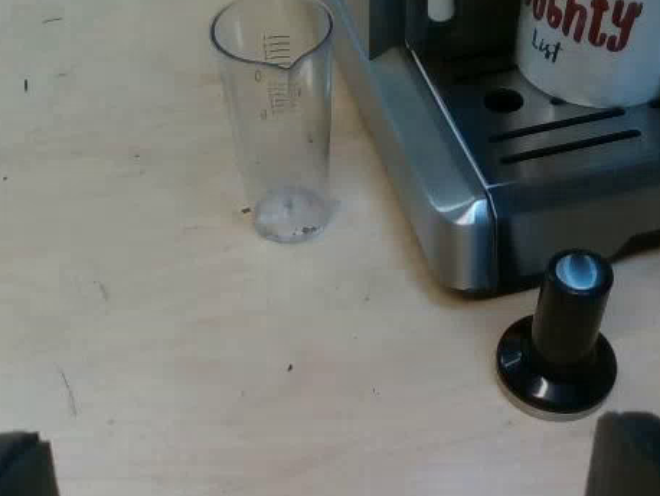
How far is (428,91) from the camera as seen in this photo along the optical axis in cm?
43.3

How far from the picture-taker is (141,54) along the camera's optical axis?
21.99 inches

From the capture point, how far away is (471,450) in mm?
360

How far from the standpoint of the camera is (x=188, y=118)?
1.685 ft

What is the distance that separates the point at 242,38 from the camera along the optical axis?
0.391 m

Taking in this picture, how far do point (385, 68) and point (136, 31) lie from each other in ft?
0.670

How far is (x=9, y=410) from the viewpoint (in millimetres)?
383

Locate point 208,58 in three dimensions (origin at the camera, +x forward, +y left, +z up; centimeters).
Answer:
(55.3, 7.6, 11.8)

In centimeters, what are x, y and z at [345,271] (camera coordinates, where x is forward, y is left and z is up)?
(42.8, -0.7, -1.2)

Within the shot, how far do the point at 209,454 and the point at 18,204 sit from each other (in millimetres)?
196

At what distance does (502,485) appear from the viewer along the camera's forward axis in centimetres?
34.9

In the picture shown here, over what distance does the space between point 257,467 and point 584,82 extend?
0.740ft

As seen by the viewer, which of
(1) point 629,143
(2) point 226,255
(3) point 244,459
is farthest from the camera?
(2) point 226,255

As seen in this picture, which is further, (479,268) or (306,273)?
(306,273)

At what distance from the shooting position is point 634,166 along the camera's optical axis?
1.277 feet

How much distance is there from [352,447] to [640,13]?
216 mm

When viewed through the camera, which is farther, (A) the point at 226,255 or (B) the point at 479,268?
(A) the point at 226,255

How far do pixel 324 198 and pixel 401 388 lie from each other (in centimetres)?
10.9

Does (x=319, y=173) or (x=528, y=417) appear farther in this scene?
(x=319, y=173)

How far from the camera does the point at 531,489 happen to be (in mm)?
348

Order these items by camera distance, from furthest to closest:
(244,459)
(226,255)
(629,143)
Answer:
(226,255) > (629,143) > (244,459)

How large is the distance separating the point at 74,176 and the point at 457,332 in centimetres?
23.1

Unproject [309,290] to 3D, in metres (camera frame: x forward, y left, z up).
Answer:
(0.421, 0.010, -0.021)
